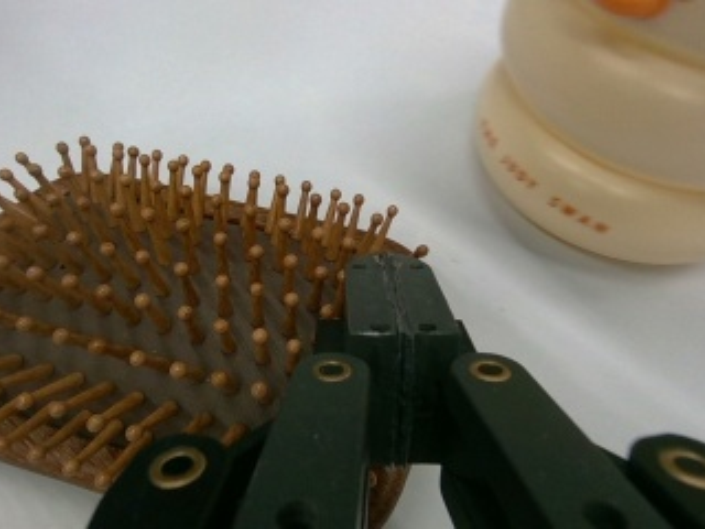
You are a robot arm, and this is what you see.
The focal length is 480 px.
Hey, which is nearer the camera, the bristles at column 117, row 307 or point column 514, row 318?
bristles at column 117, row 307

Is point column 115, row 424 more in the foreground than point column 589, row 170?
Yes

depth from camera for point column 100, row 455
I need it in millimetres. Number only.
89

